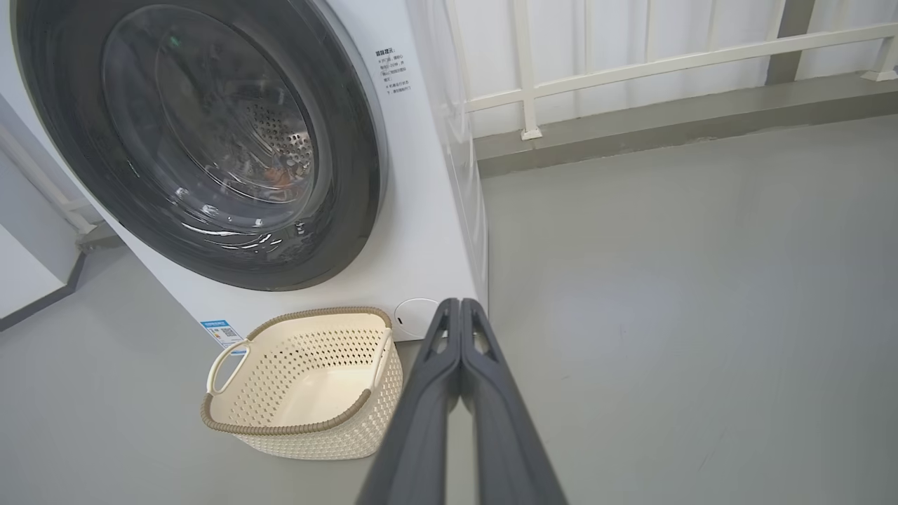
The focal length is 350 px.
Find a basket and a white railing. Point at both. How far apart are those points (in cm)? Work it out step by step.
Basket: at (304, 402), depth ~ 63.3 cm
White railing: at (578, 83), depth ~ 113.8 cm
Offset across the image ~ 109.1 cm
Depth offset = 113.8 - 63.3 = 50.5 cm
Total distance = sqrt(offset across the image**2 + depth offset**2) = sqrt(109.1**2 + 50.5**2) = 120.2 cm
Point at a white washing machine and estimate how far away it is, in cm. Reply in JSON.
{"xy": [325, 172], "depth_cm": 42.8}
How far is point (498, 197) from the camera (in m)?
1.108
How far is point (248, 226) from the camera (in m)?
0.537
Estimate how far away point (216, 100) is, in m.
0.470
